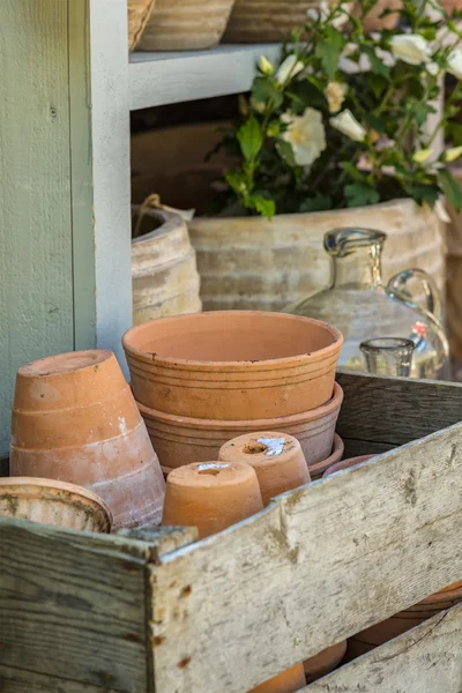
> How far off is the glass carafe at (x=378, y=304) from whoever took this picture (centimeters)? Number only.
209
> I'd like the distance from the camera to point (x=101, y=522). Give it in centimeters. Number only.
151
> Work out how far the stacked terracotta bowl at (x=237, y=382) is from the camera's viewpoint. Give it in centimeters. Number only.
163
> How far does the camera sit from point (x=52, y=77) (centimeters)? Number only.
176
> Along the viewing direction, how far away is the clay pot lip at (x=231, y=364) (centimeters)? Number only.
163
> what is distance of point (x=60, y=312) to the camera
Give it in centimeters. Number only.
180
> how far away is point (x=60, y=312) from the glass carafe at (x=378, y=304)
Give it in centimeters. Number only.
44
